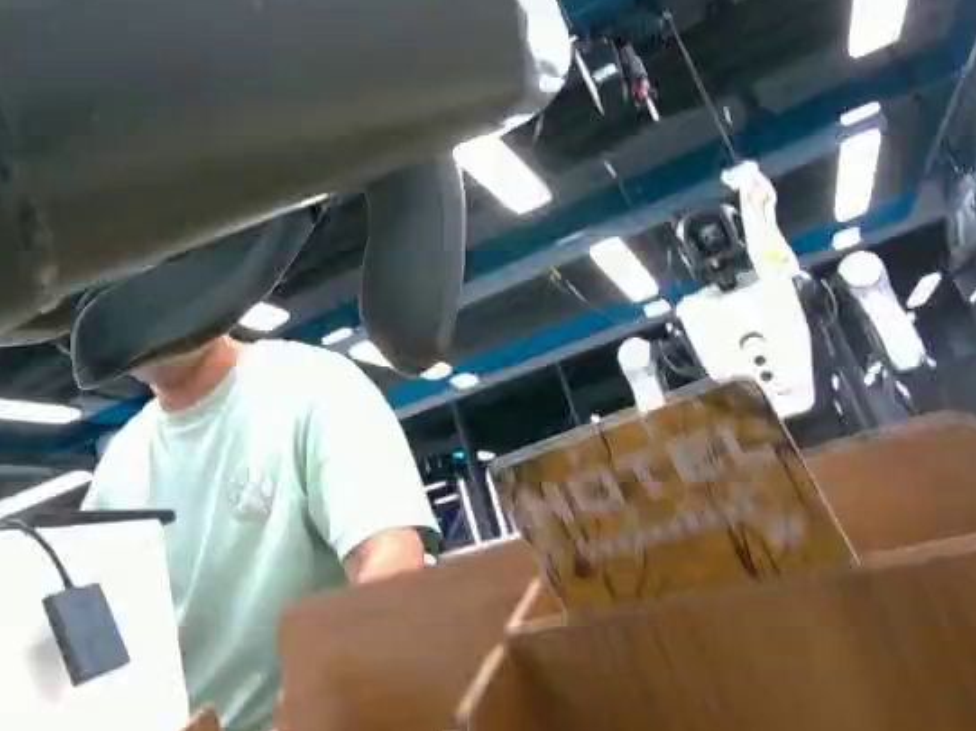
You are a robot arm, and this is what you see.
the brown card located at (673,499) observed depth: 15 centimeters
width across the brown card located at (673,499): 4 centimeters
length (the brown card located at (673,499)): 6 centimeters
